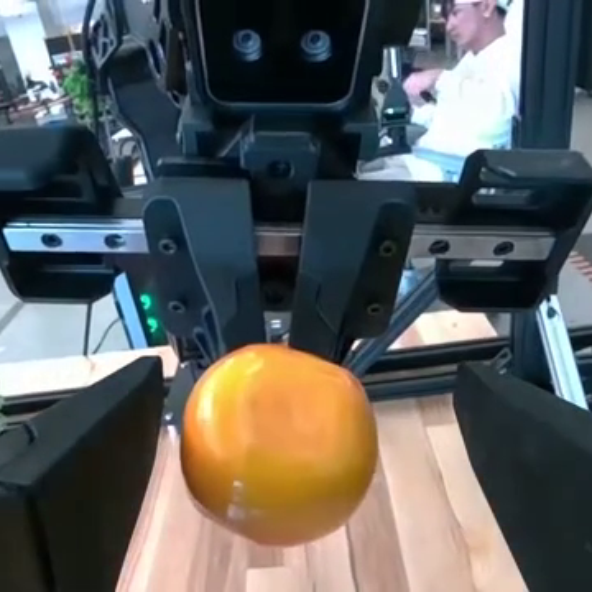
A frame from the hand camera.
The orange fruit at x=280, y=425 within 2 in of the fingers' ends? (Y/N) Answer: Y
